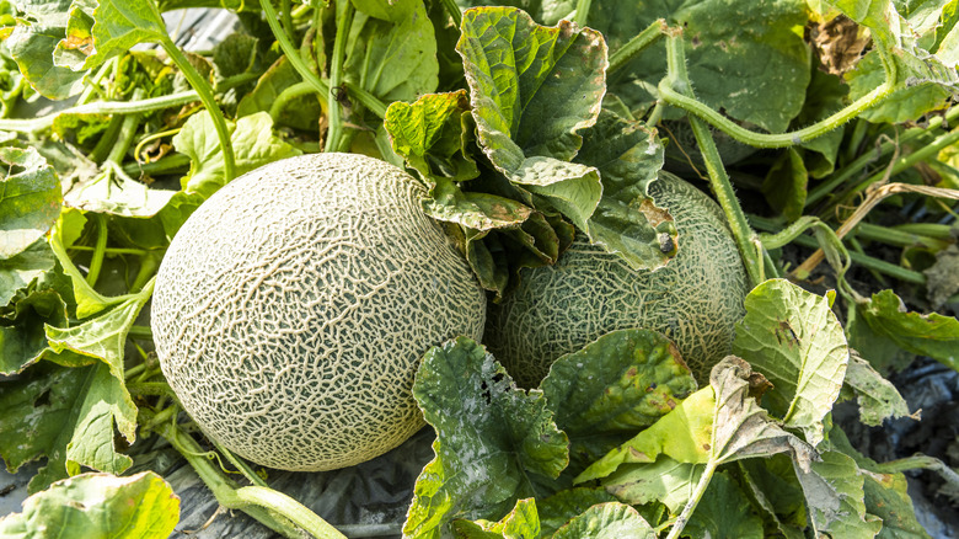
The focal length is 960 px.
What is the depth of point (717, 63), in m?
0.523
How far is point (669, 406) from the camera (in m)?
0.431
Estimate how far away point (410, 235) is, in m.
0.419
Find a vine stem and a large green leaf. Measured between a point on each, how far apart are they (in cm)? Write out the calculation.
Vine stem: at (714, 165), depth ≈ 47.7 cm
Large green leaf: at (535, 101), depth ≈ 44.4 cm
Offset across the image ≈ 9.5 cm
Depth offset = 47.7 − 44.4 = 3.3 cm
Total distance = √(offset across the image² + depth offset²) = √(9.5² + 3.3²) = 10.1 cm
